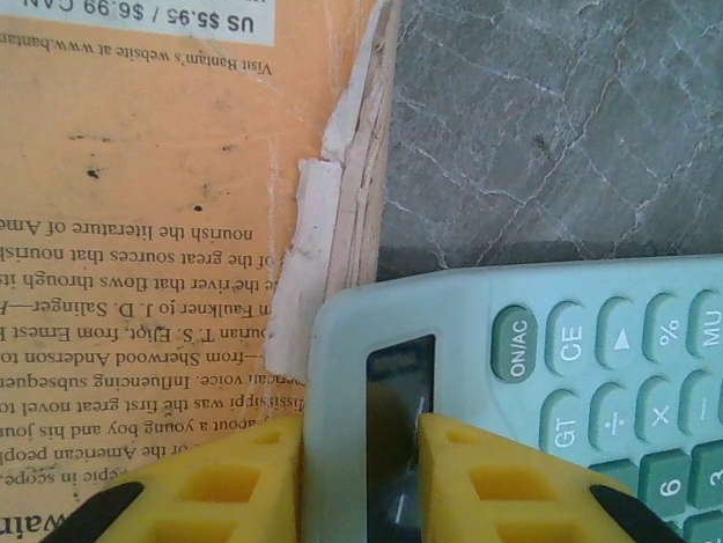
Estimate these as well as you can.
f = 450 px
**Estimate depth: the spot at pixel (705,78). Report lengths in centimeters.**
13.0 cm

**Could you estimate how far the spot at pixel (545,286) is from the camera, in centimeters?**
10.1 cm

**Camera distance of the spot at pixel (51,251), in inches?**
3.4 in

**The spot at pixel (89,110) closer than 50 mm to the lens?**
No

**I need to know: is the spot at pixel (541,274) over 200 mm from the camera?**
No

